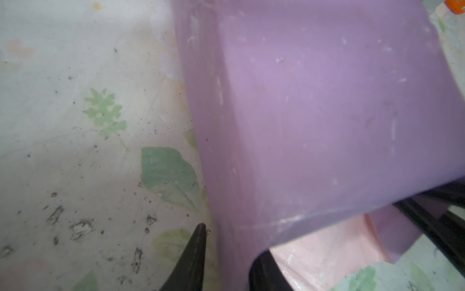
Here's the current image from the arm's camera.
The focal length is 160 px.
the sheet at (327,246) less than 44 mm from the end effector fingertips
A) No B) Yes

A

